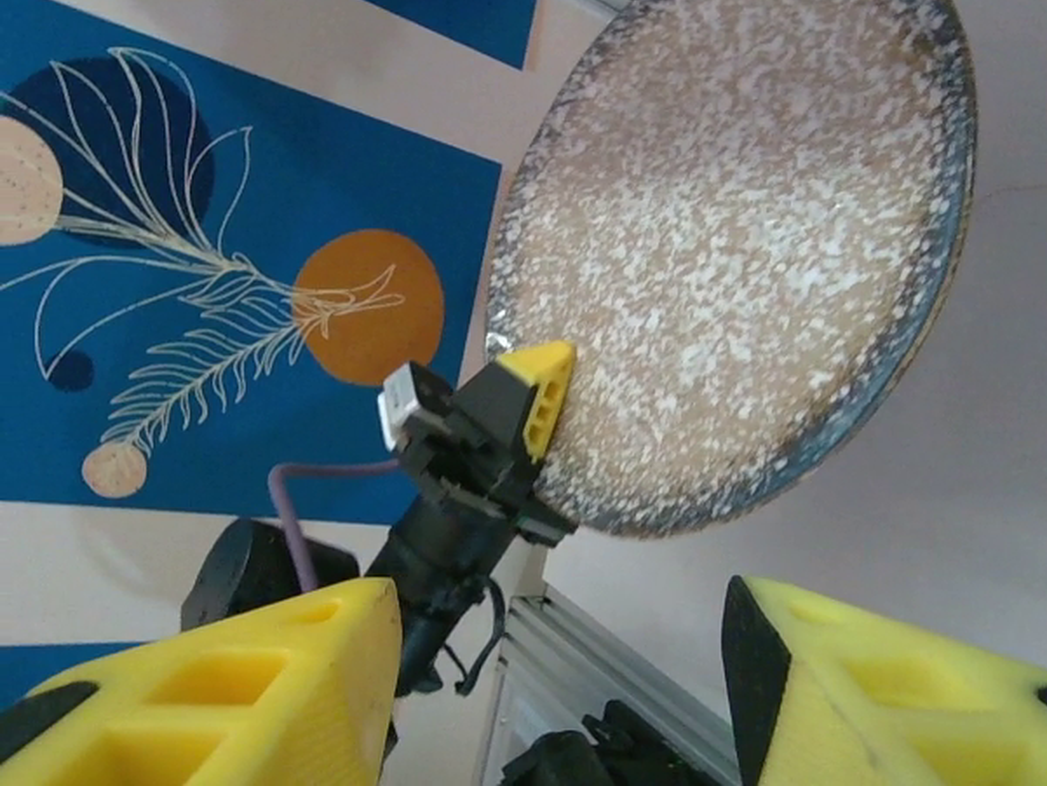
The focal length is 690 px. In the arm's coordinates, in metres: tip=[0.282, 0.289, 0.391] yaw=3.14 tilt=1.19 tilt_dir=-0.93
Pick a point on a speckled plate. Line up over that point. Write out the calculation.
Speckled plate: pixel (737, 211)
Spot straight below the gripper: right of the picture
Offset right in the picture ~ -0.082 m
Offset up in the picture ~ 0.165 m
Picture right, in the arm's axes = (cos(yaw), sin(yaw)) = (cos(3.14), sin(3.14)) = (-1.000, 0.002)
Picture up, in the arm's axes = (-sin(yaw), cos(yaw)) = (-0.002, -1.000)
Move = offset right * picture right + offset up * picture up = -0.082 * (-1.000, 0.002) + 0.165 * (-0.002, -1.000) = (0.082, -0.165) m
New position = tip + move = (0.282, 0.289) + (0.082, -0.165) = (0.364, 0.124) m
Length of the move = sqrt(0.082**2 + (-0.165)**2) = 0.184 m
Lined up already (within 0.02 m)? 0.184 >= 0.02, so no
